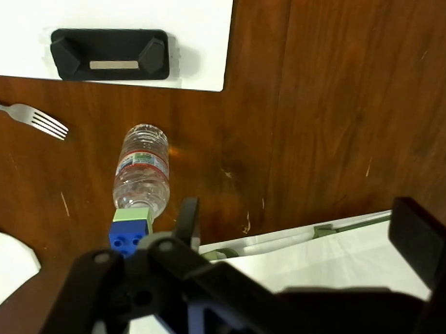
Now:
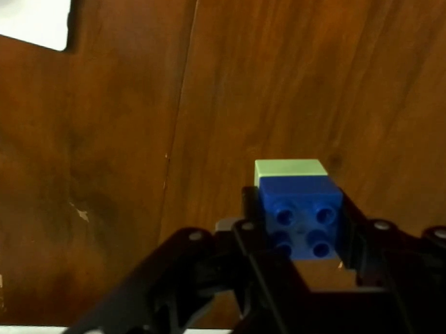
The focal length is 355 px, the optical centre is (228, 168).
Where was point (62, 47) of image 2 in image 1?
[221, 89]
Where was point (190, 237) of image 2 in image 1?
on the gripper
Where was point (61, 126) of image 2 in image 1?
[217, 128]
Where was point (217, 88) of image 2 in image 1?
[296, 93]
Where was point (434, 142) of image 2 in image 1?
[408, 98]
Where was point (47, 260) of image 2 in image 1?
[208, 205]
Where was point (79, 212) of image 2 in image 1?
[226, 173]
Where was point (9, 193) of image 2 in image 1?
[189, 171]
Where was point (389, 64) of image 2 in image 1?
[381, 64]
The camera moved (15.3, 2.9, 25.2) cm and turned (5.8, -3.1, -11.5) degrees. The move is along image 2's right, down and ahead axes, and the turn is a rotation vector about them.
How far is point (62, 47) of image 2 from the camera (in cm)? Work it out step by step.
Match in image 1: (221, 89)
Lens distortion: small
Without the rotation = (221, 89) rotated by (-5.8, 3.1, 11.5) degrees = (252, 128)
Shift in x = 252 − 62 = 190 px
Pixels from centre = 252 − 228 = 24 px
Depth = (focal length × move right − pixels from centre × move ahead) ÷ shift = (355 × 15.3 − 24 × 25.2) ÷ 190 = (5431.5 − 604.8) ÷ 190 = 4826.7 ÷ 190 = 25.4 cm
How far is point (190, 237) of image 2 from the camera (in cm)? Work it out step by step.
Match in image 1: it moves with the camera, so can't triangulate
Depth ≈ 11.7 cm
